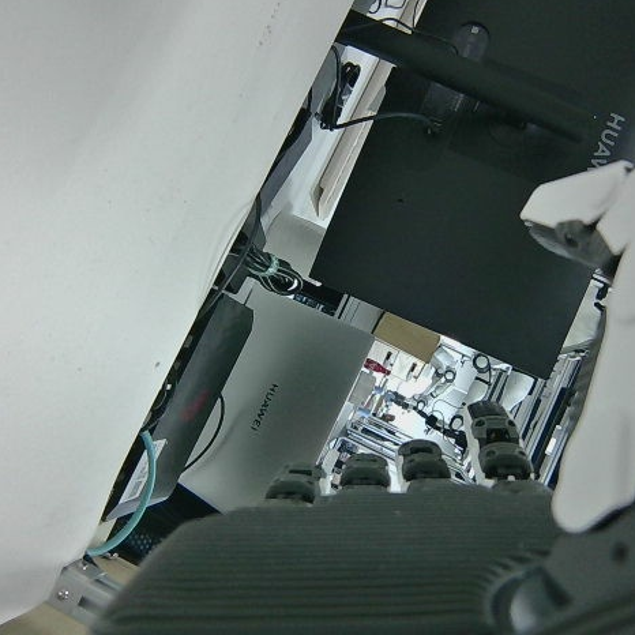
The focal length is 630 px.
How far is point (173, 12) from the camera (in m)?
0.332
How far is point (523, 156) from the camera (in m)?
0.747
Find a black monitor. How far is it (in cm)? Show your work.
Location: (428, 243)
Endpoints: (390, 78), (593, 166)
Apparent size = sqrt((593 - 390)^2 + (166 - 78)^2) = 221 px
True size ≈ 26.5 cm
Depth = focal length * true size / apparent size = 630 * 26.5 / 221 = 75.5 cm
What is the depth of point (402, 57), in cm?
68.4
